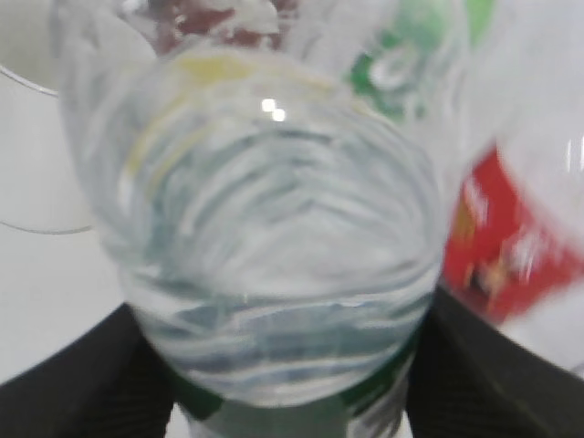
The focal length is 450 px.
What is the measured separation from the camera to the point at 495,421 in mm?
63

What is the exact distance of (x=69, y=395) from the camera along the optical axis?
0.065 m

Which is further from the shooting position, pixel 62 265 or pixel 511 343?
pixel 62 265

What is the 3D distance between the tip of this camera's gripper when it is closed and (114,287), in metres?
0.153

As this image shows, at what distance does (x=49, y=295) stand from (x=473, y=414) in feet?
0.690

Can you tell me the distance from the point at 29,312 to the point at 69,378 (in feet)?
0.549

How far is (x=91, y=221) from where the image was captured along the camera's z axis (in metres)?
0.245

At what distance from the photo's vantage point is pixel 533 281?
0.563ft

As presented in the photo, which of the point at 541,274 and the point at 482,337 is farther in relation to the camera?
the point at 541,274

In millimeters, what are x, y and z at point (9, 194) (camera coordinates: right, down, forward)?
(-141, -4, 223)

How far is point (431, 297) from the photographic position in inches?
3.83

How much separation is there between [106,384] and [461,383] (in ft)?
0.187

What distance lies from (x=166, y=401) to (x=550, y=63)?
393 mm

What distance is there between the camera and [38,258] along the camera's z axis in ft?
0.750

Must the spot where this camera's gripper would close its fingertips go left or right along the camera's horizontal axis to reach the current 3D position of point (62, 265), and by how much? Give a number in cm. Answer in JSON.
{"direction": "left", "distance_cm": 11.9}

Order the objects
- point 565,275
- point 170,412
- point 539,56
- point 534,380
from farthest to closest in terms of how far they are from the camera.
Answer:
point 539,56, point 565,275, point 170,412, point 534,380

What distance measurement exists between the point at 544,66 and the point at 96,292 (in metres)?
0.372

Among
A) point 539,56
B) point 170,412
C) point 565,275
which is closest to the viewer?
point 170,412

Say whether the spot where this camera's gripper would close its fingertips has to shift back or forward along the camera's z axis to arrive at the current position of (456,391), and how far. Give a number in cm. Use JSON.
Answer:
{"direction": "back", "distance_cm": 4.4}

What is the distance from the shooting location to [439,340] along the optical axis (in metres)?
0.085

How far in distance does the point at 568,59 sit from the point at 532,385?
1.259 ft

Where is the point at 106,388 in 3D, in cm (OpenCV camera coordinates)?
(-2.9, 2.8, 6.9)

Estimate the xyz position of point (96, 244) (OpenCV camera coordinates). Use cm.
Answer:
(-11.0, 2.3, 25.1)

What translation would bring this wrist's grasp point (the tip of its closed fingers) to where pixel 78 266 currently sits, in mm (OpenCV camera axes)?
(-112, 8, 116)

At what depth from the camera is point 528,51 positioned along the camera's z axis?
1.217 feet

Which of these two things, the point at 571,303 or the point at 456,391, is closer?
the point at 456,391

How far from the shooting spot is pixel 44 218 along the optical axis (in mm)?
233
